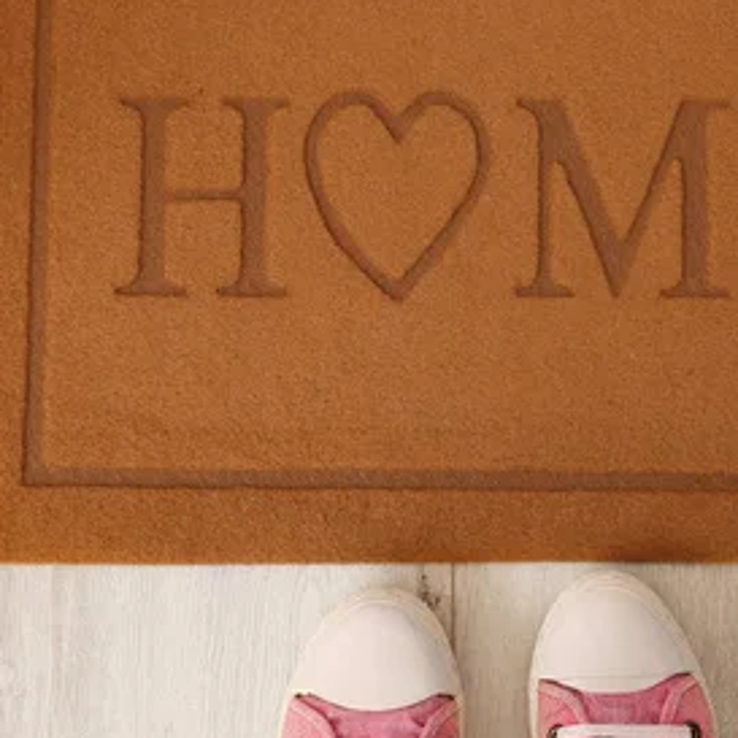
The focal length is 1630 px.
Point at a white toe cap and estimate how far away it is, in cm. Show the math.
Location: (379, 655)
Opposite edges: (298, 663), (450, 650)
Size in the image = √((450 - 298)² + (663 - 650)²) = 153 px
True size ≈ 8.5 cm
Distance from the camera = focal length × true size / size in the image = 1630 × 8.5 / 153 = 90.6 cm
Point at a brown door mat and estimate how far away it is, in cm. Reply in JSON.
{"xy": [509, 204], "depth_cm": 93.2}
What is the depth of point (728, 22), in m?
0.937
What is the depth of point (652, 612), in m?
0.910
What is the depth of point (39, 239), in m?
0.937
